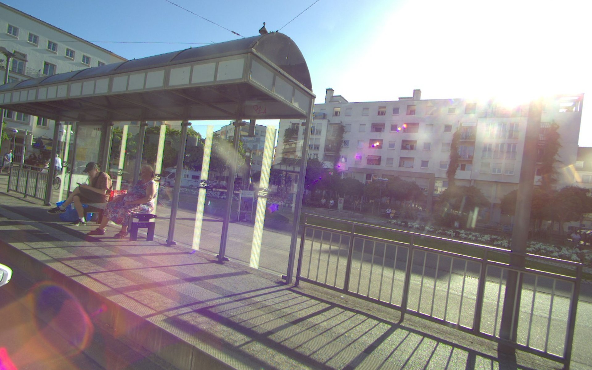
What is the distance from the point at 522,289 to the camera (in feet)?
23.8

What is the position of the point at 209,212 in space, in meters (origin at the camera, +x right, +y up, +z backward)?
(-4.14, -0.87, -14.35)

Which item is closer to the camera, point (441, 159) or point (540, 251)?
point (540, 251)

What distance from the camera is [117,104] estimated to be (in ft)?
21.9

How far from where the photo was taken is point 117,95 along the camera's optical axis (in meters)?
4.29

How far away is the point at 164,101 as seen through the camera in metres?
5.76

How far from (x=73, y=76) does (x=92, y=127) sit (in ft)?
7.64

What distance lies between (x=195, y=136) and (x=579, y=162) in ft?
265

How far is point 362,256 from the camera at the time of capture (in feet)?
27.7

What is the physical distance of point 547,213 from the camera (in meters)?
30.1

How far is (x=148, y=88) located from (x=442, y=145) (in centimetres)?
5085

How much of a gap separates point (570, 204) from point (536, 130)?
27.7 meters

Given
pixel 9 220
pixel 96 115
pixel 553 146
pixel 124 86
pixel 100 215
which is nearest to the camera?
pixel 124 86

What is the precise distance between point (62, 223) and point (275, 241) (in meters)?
4.83

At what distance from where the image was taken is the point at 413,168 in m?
49.9

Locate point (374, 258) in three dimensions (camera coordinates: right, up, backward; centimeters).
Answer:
(211, -173, -833)

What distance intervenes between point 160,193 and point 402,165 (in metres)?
51.4

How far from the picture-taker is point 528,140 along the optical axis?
2939mm

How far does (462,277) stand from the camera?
24.8 ft

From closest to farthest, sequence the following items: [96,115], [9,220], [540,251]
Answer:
[9,220] → [96,115] → [540,251]

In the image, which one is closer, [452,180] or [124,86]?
[124,86]

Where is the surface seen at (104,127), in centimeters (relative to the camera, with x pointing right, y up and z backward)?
(-429, 142, -678)

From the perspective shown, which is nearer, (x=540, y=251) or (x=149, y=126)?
(x=149, y=126)
